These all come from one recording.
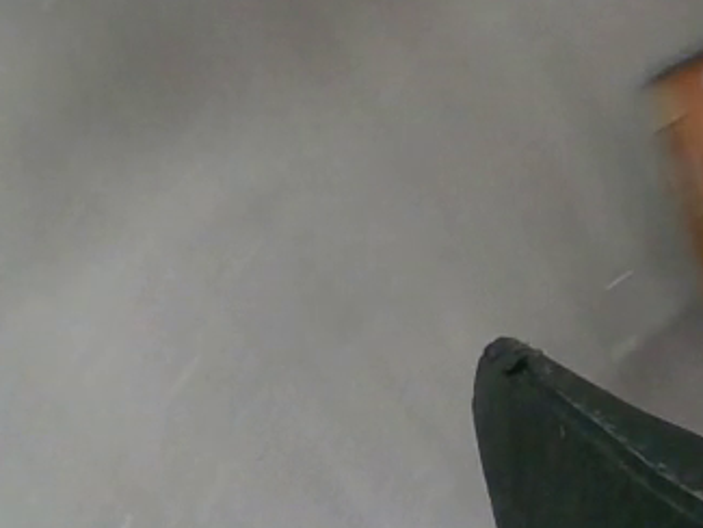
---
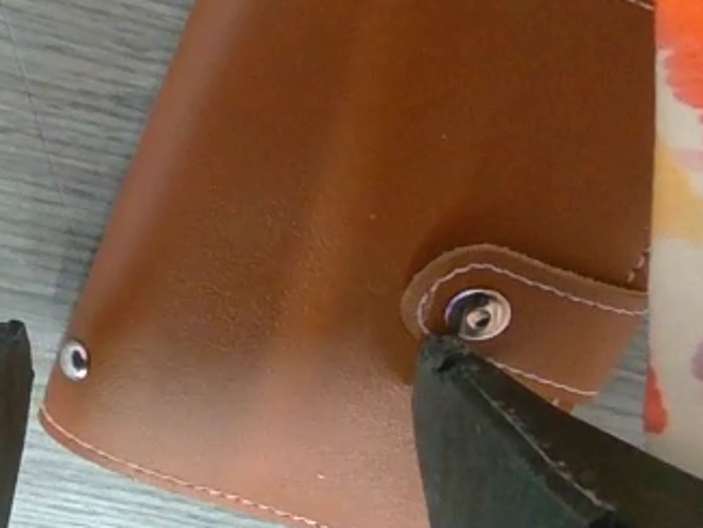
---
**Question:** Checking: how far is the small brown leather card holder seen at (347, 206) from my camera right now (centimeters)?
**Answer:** about 13.9cm

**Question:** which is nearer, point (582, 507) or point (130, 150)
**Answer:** point (582, 507)

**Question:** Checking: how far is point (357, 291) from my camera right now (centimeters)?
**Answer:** about 14.4cm

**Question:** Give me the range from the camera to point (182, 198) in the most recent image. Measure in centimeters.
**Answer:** about 13.6cm

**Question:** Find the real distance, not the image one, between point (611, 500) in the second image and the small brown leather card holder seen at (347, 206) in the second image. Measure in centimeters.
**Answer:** about 6.5cm

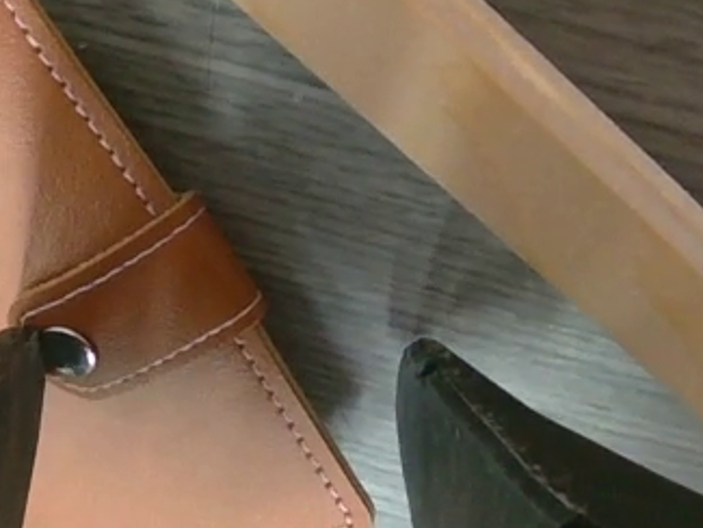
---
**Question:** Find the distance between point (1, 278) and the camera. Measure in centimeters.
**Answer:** about 14.1cm

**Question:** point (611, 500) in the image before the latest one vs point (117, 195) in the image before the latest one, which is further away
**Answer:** point (117, 195) in the image before the latest one

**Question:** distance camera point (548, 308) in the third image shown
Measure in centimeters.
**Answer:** about 15.4cm

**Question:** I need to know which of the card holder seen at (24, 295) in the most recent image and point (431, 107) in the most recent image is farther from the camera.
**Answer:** the card holder seen at (24, 295) in the most recent image

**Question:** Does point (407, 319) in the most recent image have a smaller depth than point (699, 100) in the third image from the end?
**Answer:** yes

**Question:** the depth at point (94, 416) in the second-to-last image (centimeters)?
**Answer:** about 14.8cm

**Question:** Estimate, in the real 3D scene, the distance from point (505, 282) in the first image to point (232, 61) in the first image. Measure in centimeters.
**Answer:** about 9.4cm

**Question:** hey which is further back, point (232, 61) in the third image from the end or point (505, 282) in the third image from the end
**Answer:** point (505, 282) in the third image from the end

